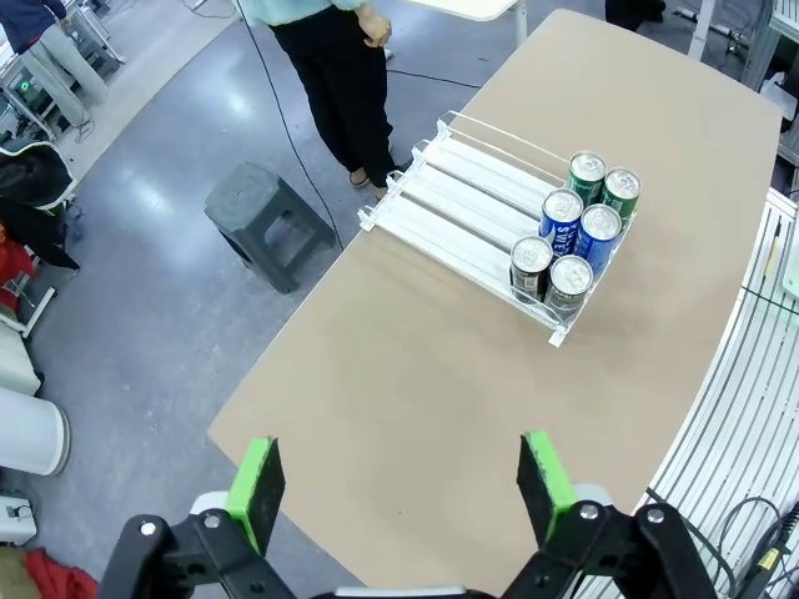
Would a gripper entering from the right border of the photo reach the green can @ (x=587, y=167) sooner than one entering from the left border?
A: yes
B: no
A
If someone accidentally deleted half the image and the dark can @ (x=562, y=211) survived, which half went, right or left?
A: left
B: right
A
